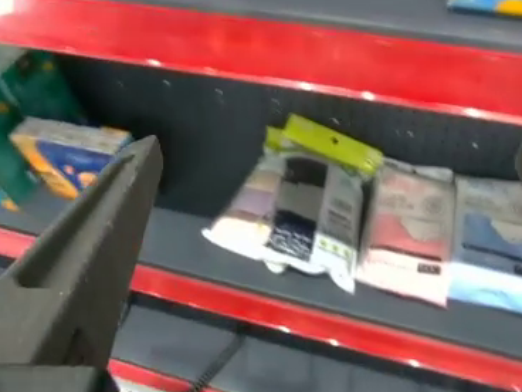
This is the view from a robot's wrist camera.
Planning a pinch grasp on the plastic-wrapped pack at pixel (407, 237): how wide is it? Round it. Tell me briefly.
Around 13 cm, I'd say.
